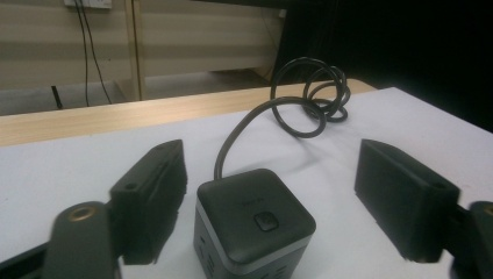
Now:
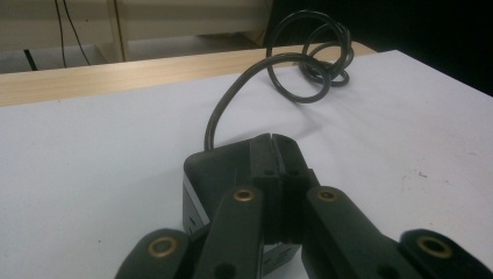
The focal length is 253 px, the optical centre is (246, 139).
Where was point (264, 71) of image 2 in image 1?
[269, 110]
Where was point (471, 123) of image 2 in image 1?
[466, 157]
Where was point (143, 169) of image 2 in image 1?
hidden
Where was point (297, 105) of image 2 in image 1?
[298, 139]
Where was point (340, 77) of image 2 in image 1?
[339, 113]
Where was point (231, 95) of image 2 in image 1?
[238, 133]
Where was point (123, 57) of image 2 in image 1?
[140, 92]
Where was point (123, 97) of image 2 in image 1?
[145, 132]
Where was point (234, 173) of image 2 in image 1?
[238, 199]
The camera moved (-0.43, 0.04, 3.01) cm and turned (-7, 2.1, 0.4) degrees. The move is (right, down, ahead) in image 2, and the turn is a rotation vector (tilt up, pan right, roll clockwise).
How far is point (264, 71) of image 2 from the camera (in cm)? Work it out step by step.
Same point in image 1: (269, 110)
Lens distortion: small
Corrected for the turn = (269, 110) rotated by (7, -2.1, -0.4) degrees = (260, 78)
Shift in y = 78 − 71 = 7 px, too small to triangulate
Estimated depth ≈ 34.4 cm
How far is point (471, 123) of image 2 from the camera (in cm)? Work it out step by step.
Same point in image 1: (466, 157)
Lens distortion: small
Corrected for the turn = (466, 157) rotated by (7, -2.1, -0.4) degrees = (450, 125)
Shift in x = 450 − 471 = -21 px
Pixels from centre = 450 − 246 = 204 px
Depth = (focal length × move right − pixels from centre × move ahead) / shift = (253 × (-0.43) − 204 × 3.01) / (-21) = (-108.79 − 614.04) / (-21) = -722.83 / (-21) = 34.4 cm
